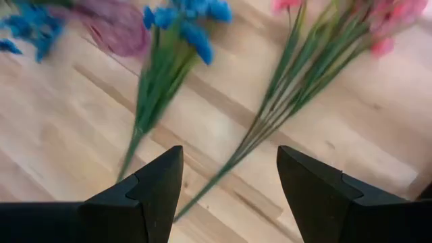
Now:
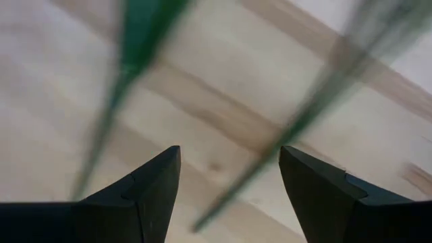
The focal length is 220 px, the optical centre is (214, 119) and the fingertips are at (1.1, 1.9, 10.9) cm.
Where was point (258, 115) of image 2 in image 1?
[209, 158]
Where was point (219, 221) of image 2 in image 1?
[187, 217]
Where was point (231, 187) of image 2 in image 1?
[194, 197]
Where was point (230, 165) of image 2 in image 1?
[193, 184]
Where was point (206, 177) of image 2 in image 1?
[182, 190]
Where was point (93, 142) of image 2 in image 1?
[122, 167]
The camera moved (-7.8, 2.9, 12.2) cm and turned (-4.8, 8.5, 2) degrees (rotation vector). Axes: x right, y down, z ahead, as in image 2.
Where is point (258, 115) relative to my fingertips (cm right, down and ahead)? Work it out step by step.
In image 1: (209, 158)
Lens distortion: small
With the camera's turn undone = (209, 158) rotated by (4.8, -8.5, -2) degrees = (177, 140)
Parallax in x = 177 - 258 = -81 px
Pixels from centre = 177 - 214 = -37 px
Depth = (focal length · move right - pixels from centre · move ahead) / parallax = (220 · (-7.8) - (-37) · 12.2) / (-81) = (-1716 - (-451.4)) / (-81) = -1264.6 / (-81) = 15.6 cm
Right of the camera = (x - centre x) · depth / focal length = (258 - 214) · 15.6 / 220 = 3.1 cm
Down from the camera = (y - centre y) · depth / focal length = (115 - 119) · 15.6 / 220 = -0.3 cm
From the fingertips = (right, down, depth) - fingertips = (3.1, -0.3, 15.6) - (1.1, 1.9, 10.9) = (2.0, -2.2, 4.7) cm
Would the fingertips close on that exact spot? no
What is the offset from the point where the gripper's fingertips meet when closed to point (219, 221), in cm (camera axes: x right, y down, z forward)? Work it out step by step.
In image 1: (187, 217)
Lens distortion: small
With the camera's turn undone = (187, 217) rotated by (4.8, -8.5, -2) degrees = (158, 199)
Parallax in x = 158 - 219 = -61 px
Pixels from centre = 158 - 214 = -56 px
Depth = (focal length · move right - pixels from centre · move ahead) / parallax = (220 · (-7.8) - (-56) · 12.2) / (-61) = (-1716 - (-683.2)) / (-61) = -1032.8 / (-61) = 16.9 cm
Right of the camera = (x - centre x) · depth / focal length = (219 - 214) · 16.9 / 220 = 0.4 cm
Down from the camera = (y - centre y) · depth / focal length = (221 - 119) · 16.9 / 220 = 7.8 cm
From the fingertips = (right, down, depth) - fingertips = (0.4, 7.8, 16.9) - (1.1, 1.9, 10.9) = (-0.7, 5.9, 6.0) cm
Would the fingertips close on that exact spot? no
